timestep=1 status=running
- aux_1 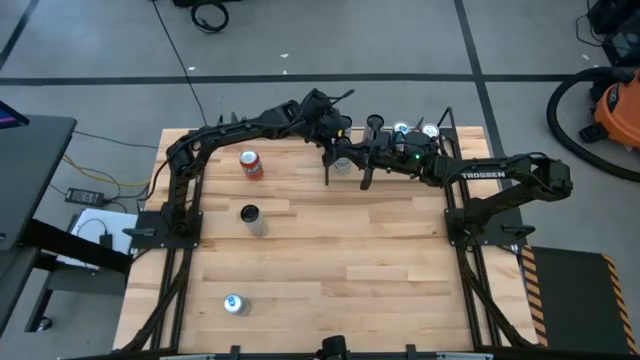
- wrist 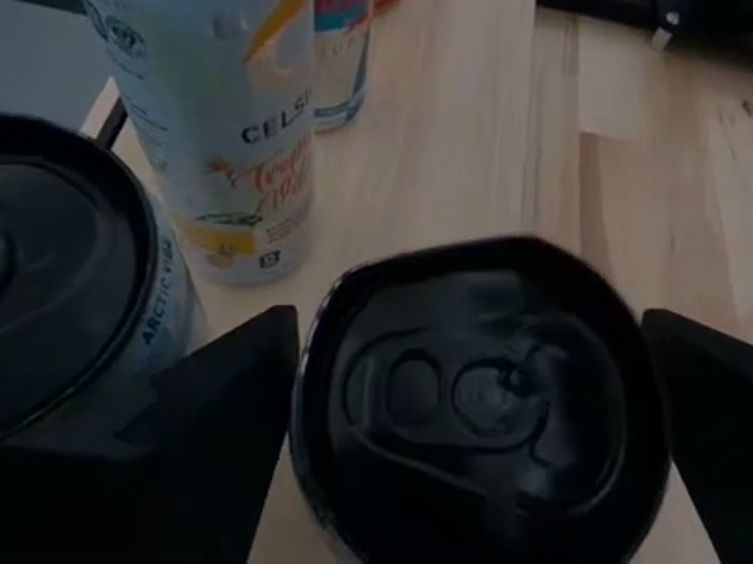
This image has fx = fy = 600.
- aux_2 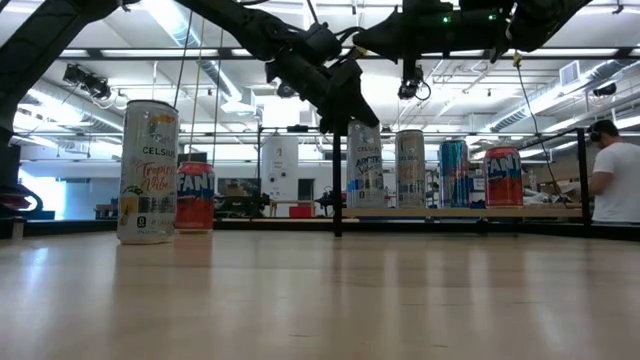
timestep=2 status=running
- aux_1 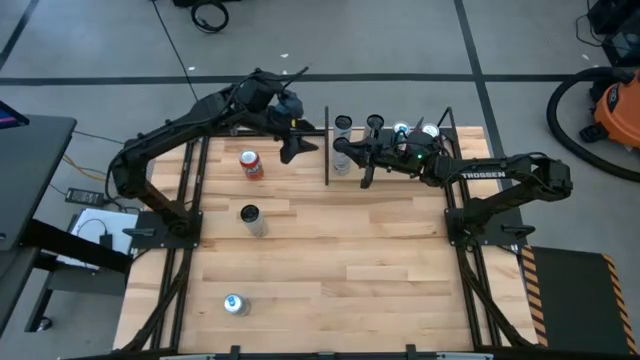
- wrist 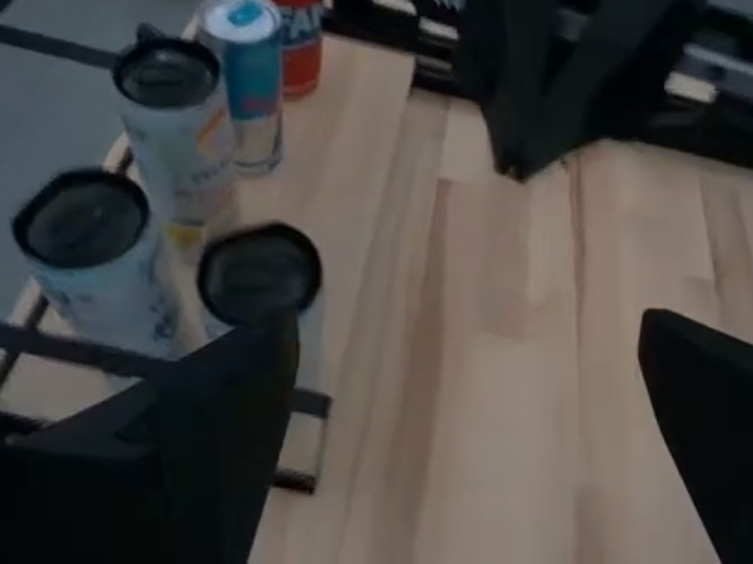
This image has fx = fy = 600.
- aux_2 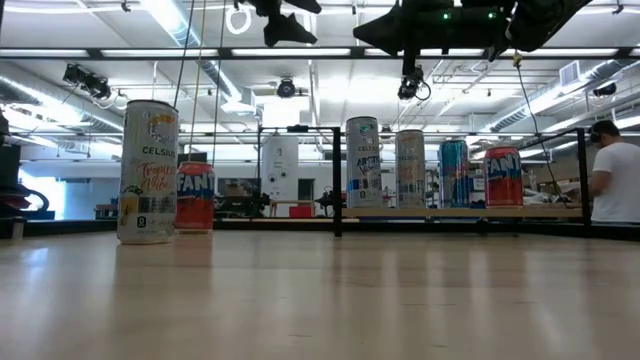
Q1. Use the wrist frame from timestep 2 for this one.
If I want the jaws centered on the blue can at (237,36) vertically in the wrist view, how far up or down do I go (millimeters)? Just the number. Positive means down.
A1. -46

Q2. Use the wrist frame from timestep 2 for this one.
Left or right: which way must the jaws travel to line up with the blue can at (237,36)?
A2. left

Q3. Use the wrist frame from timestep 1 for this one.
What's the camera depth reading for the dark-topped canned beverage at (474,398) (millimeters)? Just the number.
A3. 94

